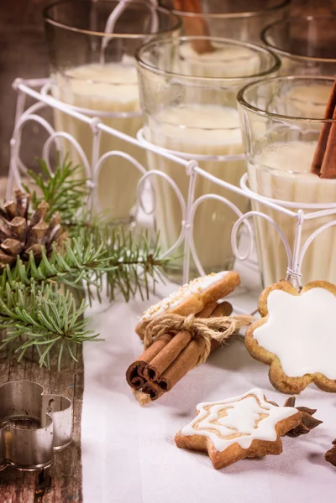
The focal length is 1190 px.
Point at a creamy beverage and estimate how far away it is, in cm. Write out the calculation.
Pixel: (197, 141)
Edge pixels: (192, 104), (207, 272)
Span in the image = sqrt((207 - 192)^2 + (272 - 104)^2) = 169 px
Actual span ≈ 8.9 cm
Distance = focal length * actual span / span in the image = 1190 * 8.9 / 169 = 62.7 cm
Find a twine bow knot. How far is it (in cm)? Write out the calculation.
Pixel: (195, 328)
Edge pixels: (144, 329), (253, 320)
Span in the image = sqrt((253 - 144)^2 + (329 - 320)^2) = 109 px
Actual span ≈ 5.1 cm
Distance = focal length * actual span / span in the image = 1190 * 5.1 / 109 = 55.7 cm
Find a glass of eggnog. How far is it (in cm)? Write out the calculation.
Pixel: (197, 132)
Edge pixels: (197, 37), (197, 273)
Span in the image = 273 - 37 = 236 px
Actual span ≈ 12.5 cm
Distance = focal length * actual span / span in the image = 1190 * 12.5 / 236 = 63.0 cm
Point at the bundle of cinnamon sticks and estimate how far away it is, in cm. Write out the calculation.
Pixel: (171, 357)
Edge pixels: (134, 389), (230, 304)
Span in the image = sqrt((230 - 134)^2 + (389 - 304)^2) = 128 px
Actual span ≈ 5.9 cm
Distance = focal length * actual span / span in the image = 1190 * 5.9 / 128 = 54.9 cm
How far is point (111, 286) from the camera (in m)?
0.619
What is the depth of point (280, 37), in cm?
67.3
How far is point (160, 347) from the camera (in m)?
0.554
